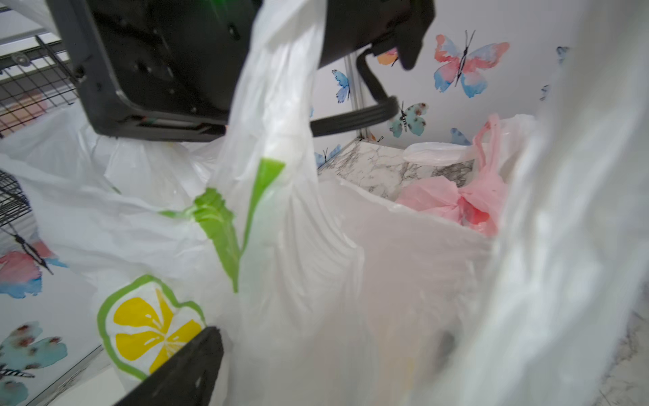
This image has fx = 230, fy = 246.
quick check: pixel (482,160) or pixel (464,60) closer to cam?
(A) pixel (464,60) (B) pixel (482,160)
(B) pixel (482,160)
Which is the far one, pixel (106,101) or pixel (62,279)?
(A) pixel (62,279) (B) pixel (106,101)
(A) pixel (62,279)
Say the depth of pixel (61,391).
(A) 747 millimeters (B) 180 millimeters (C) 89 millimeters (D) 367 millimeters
(D) 367 millimeters
